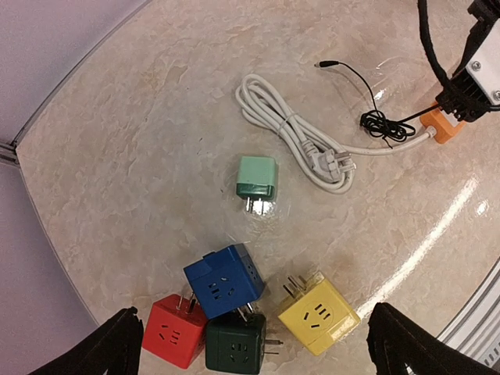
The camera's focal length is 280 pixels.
To close the horizontal gap between the plug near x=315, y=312 and the gripper by moving only the gripper, should it be shifted right or left?
A: left
B: right
-> B
If you rotated this photo by 180 degrees, would the plug be the lower of the two, compared with the green cube near x=255, y=183?
A: yes
B: no
-> B
